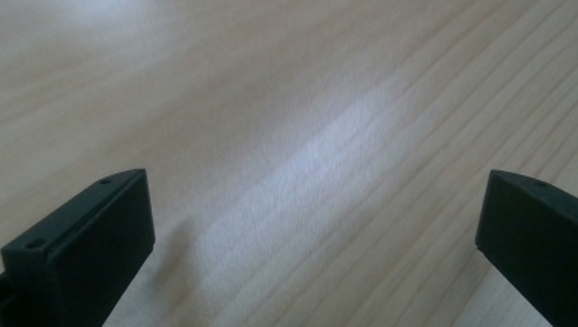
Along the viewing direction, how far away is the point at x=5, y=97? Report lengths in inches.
The estimated depth of the point at x=5, y=97 from the camera is 5.2 inches.
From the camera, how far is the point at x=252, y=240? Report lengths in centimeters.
In camera coordinates, the point at x=252, y=240 has a depth of 11.1 centimeters.
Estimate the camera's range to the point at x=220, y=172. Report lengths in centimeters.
Measured from the camera, the point at x=220, y=172 is 12.1 centimeters away.
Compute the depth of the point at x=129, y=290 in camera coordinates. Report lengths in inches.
From the viewpoint of this photo, the point at x=129, y=290 is 4.0 inches away.
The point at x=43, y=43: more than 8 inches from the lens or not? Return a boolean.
false
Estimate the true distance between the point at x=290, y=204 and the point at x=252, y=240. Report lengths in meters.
The actual distance between the point at x=290, y=204 and the point at x=252, y=240 is close to 0.018 meters.
